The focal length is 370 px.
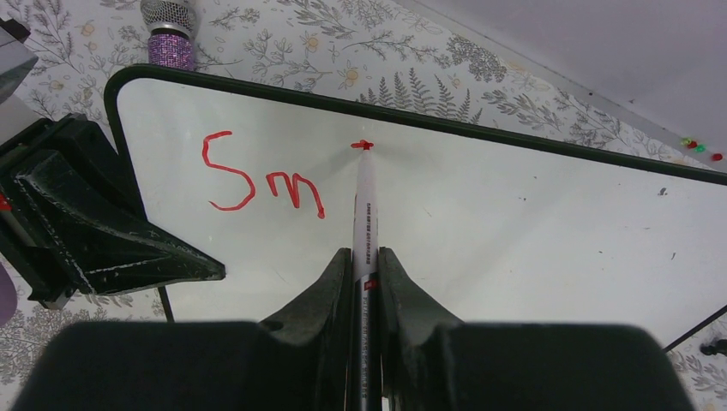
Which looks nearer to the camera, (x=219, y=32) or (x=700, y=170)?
(x=700, y=170)

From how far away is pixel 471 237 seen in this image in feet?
0.748

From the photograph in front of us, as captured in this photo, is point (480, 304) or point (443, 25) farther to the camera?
point (443, 25)

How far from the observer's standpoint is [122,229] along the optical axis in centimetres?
21.4

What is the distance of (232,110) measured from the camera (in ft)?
0.582

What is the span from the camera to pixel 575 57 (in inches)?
17.09

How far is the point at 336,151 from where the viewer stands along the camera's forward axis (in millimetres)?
191

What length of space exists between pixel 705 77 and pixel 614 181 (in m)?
0.324

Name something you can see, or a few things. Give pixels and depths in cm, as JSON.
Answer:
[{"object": "whiteboard", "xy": [531, 231], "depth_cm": 22.3}, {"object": "white marker", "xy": [365, 214], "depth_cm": 14.9}]

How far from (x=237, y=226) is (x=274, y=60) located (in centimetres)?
25.7

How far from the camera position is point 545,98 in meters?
0.454

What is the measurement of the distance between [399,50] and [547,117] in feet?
0.654

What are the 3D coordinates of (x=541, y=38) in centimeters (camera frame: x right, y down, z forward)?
(20.2, -20.0, 42.6)

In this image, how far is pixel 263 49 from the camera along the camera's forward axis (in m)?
0.411

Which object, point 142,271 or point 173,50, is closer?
point 142,271

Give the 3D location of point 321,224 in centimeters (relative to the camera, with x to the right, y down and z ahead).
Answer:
(-2.7, 0.9, 22.5)

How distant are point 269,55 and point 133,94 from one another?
0.876 feet

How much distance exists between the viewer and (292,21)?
1.373 feet
